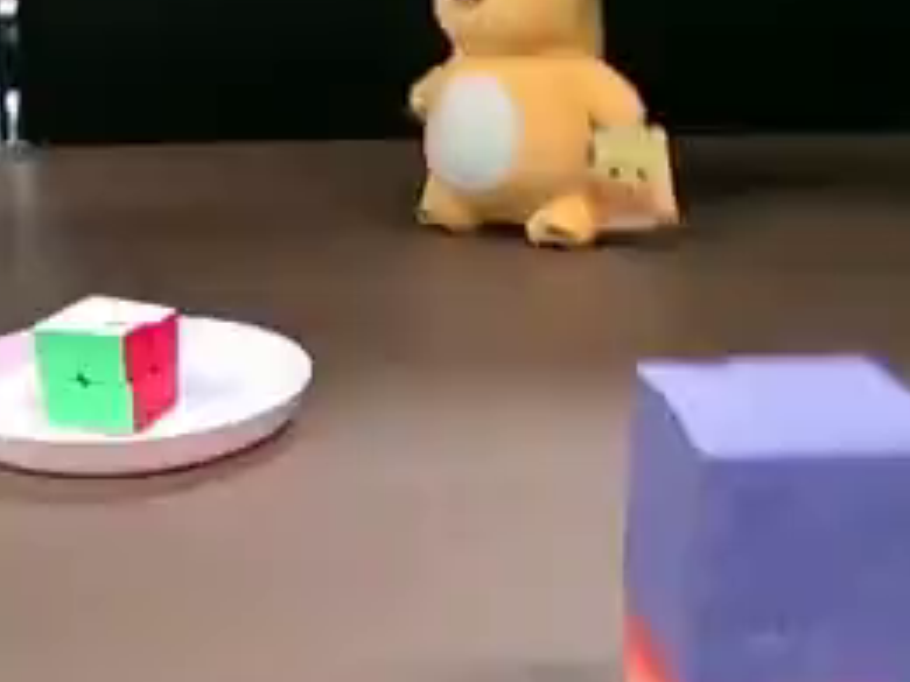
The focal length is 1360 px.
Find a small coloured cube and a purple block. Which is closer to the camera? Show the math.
Small coloured cube: at (106, 358), depth ≈ 61.5 cm
Purple block: at (806, 498), depth ≈ 28.2 cm
Comparison: 28.2 < 61.5
Closer to the camera: purple block
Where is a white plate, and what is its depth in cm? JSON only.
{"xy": [246, 375], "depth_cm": 67.9}
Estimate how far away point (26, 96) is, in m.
1.473
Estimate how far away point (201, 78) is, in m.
1.452
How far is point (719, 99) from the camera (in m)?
1.433
